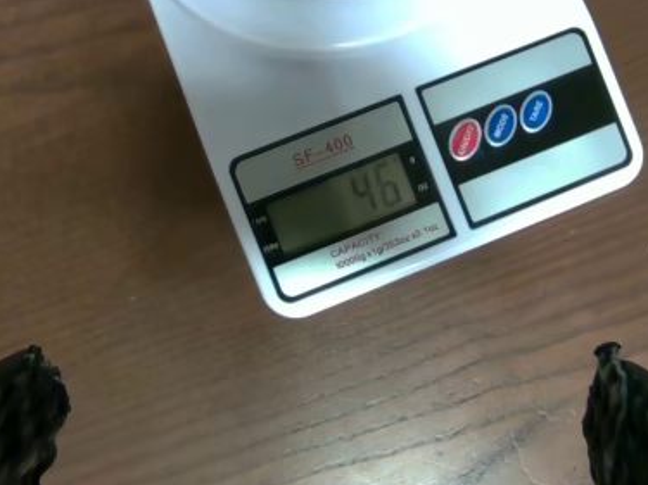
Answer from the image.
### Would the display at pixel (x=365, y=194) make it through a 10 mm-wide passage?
No

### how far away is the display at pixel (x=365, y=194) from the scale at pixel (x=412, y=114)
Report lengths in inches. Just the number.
1.3

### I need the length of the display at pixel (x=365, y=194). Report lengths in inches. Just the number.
2.0

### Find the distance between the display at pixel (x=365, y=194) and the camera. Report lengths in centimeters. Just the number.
20.4

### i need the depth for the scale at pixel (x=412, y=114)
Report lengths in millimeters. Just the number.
207

